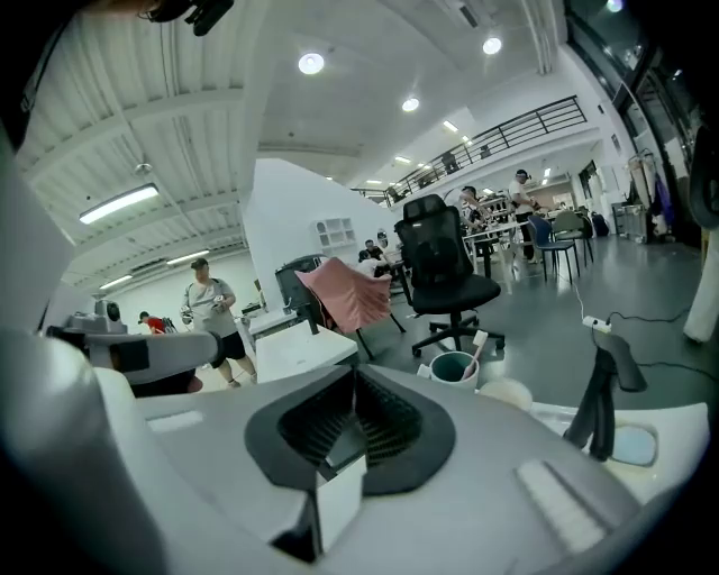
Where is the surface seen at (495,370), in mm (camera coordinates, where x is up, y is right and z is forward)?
(-526, 826, 764)

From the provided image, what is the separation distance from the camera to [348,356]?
0.668 metres

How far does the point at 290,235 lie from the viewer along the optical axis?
122.07 inches

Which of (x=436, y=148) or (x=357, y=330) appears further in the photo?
(x=436, y=148)

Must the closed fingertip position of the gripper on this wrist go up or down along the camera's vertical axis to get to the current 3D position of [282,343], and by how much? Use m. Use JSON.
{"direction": "down", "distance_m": 0.313}

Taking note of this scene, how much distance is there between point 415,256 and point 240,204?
2542mm

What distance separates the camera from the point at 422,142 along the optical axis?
18.270ft

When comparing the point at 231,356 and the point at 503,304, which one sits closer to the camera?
the point at 503,304

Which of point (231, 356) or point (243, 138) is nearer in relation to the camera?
point (243, 138)

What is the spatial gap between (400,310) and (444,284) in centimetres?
119.3

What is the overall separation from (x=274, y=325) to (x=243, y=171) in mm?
1953

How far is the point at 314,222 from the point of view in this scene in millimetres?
3441

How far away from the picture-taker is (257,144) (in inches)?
54.88

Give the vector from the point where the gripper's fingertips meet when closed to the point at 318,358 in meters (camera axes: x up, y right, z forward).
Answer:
(-0.256, -0.140, 0.525)

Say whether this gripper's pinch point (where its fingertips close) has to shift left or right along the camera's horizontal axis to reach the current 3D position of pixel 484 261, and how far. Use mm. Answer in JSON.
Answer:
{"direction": "right", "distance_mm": 855}

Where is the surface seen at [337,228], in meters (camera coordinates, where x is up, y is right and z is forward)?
(1.200, -0.411, 3.779)

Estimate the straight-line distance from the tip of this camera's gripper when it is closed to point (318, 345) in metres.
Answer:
0.729

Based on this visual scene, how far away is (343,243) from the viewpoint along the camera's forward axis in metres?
3.816

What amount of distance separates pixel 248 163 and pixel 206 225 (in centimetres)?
244.6

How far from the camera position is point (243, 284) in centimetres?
441.6

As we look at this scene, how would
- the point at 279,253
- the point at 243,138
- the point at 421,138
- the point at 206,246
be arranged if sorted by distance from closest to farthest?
the point at 243,138
the point at 279,253
the point at 206,246
the point at 421,138

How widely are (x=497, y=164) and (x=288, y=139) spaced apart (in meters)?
6.625

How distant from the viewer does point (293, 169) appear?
3311mm

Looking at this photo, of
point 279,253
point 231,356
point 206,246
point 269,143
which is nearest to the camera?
point 231,356

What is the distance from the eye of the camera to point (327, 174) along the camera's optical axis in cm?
739.3

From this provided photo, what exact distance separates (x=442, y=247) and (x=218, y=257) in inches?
211.03

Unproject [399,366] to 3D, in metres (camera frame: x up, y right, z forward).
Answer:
(-0.632, 0.322, 1.152)
